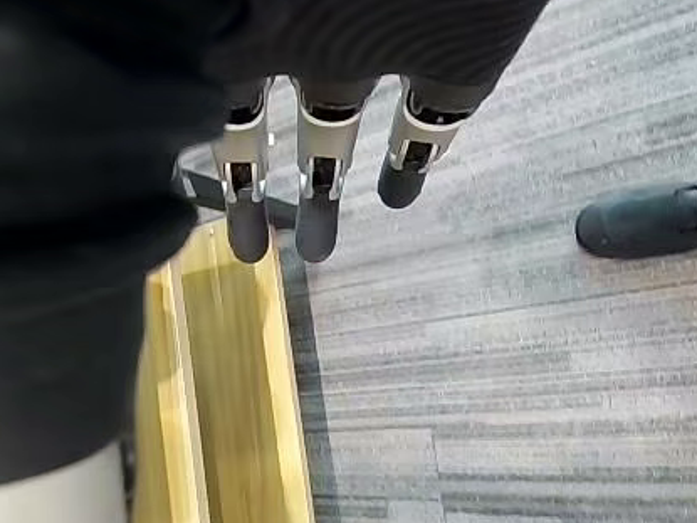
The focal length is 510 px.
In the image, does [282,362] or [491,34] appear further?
[282,362]

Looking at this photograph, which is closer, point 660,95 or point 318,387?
point 660,95

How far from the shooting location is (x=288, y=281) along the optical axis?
2.294ft

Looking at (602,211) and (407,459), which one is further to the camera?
(407,459)

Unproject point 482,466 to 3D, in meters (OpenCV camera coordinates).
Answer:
(0.148, 0.229, 0.577)

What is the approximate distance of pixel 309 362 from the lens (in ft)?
2.228

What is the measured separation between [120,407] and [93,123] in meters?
0.034

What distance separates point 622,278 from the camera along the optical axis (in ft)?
1.742

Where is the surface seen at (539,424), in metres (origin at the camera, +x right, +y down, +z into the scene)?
(0.200, 0.172, 0.554)

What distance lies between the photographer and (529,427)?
55.8cm

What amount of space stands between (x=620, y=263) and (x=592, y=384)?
0.406 ft

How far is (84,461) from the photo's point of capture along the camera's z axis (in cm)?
5.4

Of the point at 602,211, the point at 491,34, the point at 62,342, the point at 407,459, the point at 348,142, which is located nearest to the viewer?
the point at 62,342

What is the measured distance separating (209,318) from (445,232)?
0.293 m

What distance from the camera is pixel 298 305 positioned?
27.22 inches

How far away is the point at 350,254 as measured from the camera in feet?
2.165

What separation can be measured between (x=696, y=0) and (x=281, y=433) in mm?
596

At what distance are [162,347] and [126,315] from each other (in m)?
0.403

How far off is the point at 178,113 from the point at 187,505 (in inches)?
17.24

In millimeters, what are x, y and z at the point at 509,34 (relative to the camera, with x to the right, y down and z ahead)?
(24, -34, 82)

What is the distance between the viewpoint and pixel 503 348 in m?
0.573

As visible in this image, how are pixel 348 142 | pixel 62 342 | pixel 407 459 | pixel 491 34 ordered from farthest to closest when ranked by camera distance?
pixel 407 459 > pixel 348 142 > pixel 491 34 > pixel 62 342

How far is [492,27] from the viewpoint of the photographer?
0.077 meters
